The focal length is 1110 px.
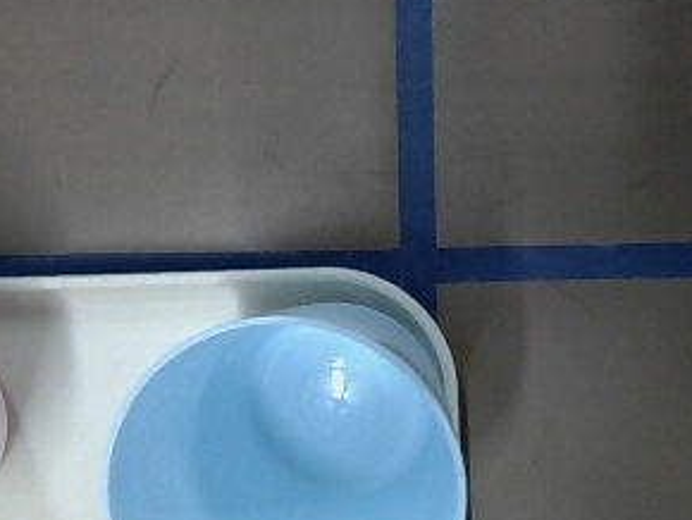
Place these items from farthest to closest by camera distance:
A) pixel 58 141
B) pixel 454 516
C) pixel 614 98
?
pixel 58 141 > pixel 614 98 > pixel 454 516

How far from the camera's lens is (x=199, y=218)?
32.0 centimetres

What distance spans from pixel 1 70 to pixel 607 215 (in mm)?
172

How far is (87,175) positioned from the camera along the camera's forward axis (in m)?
0.323

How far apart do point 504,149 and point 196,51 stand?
0.291 ft

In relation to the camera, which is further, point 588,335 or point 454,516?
point 588,335

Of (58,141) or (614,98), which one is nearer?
(614,98)

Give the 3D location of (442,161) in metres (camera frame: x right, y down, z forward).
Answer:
(0.027, -0.028, 0.308)

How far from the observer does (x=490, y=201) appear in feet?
1.009

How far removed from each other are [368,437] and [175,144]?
98 millimetres

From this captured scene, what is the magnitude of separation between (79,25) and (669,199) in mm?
169

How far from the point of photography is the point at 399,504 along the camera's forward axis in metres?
0.297

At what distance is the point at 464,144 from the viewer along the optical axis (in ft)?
1.006

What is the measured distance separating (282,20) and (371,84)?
1.16 inches

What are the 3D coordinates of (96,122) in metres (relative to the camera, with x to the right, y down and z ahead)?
(-0.068, -0.038, 0.320)

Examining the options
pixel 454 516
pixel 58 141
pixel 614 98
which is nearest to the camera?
pixel 454 516

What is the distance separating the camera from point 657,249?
0.302 m

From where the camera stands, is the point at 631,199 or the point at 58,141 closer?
the point at 631,199

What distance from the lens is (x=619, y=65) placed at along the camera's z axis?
0.977ft

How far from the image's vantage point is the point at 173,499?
0.269 metres

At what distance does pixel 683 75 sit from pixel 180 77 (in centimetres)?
13.8

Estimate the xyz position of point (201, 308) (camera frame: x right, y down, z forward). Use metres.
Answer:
(-0.040, 0.014, 0.321)

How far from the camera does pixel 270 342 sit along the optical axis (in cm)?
31.6
